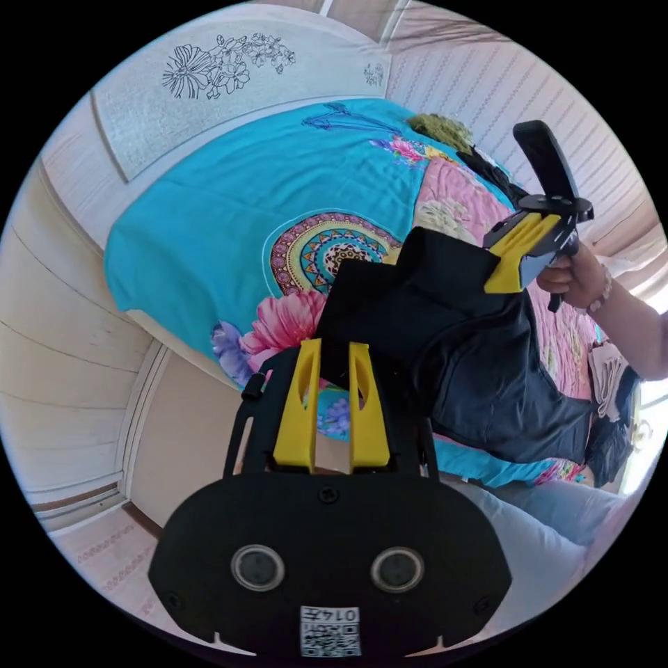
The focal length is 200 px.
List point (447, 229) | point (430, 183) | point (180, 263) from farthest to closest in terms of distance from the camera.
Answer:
1. point (430, 183)
2. point (447, 229)
3. point (180, 263)

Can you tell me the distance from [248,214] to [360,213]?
22.5 centimetres

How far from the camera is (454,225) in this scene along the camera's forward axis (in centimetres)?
42.1

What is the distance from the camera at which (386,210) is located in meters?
0.385

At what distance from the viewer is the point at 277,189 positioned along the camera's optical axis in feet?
1.103

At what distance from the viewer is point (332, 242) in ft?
1.062

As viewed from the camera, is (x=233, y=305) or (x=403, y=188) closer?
(x=233, y=305)

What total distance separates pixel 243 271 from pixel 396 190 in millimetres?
444

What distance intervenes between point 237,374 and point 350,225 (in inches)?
13.16

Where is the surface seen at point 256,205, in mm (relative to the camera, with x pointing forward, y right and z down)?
(314, -163, -264)

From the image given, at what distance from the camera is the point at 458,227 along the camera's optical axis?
1.383 feet

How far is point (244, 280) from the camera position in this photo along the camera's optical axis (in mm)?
273

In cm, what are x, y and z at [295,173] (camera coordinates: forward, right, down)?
(36.1, -10.3, -39.4)

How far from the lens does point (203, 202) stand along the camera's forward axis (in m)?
0.286

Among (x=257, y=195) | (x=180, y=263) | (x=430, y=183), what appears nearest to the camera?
(x=180, y=263)

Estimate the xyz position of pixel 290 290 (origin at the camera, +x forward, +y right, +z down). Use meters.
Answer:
(0.286, -0.073, -0.074)

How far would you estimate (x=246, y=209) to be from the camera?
30.8cm

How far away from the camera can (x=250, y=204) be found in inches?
12.30

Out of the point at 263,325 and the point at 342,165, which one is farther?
the point at 342,165

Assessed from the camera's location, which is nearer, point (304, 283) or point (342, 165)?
point (304, 283)

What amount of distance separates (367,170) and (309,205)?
0.255 meters

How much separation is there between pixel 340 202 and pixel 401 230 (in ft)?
0.467

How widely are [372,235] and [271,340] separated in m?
0.272
